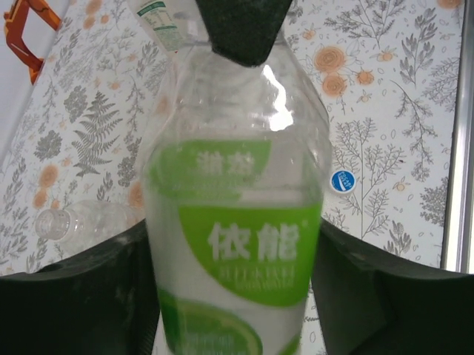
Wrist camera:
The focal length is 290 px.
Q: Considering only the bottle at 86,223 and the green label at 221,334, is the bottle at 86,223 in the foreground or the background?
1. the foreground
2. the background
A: 2.
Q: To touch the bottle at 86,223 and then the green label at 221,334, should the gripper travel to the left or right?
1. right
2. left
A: 1.
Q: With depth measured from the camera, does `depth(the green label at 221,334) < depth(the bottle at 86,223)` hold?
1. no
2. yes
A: 2.
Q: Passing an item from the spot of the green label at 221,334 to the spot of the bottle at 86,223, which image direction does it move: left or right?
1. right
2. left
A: 2.
